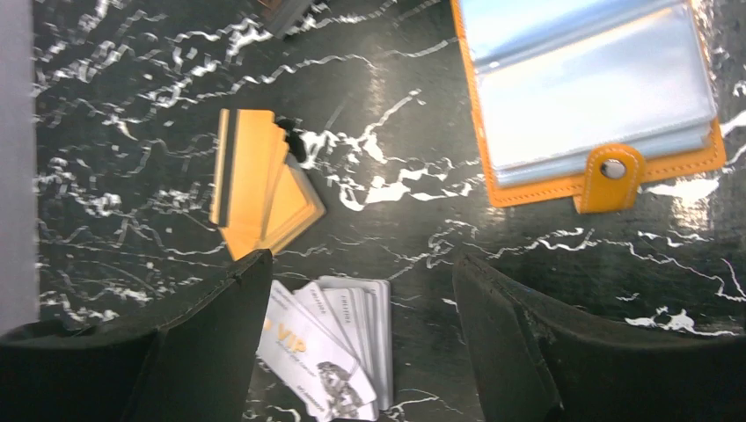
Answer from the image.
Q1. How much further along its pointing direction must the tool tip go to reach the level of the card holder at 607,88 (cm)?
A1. Looks like 4.7 cm.

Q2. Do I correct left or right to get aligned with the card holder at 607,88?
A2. right

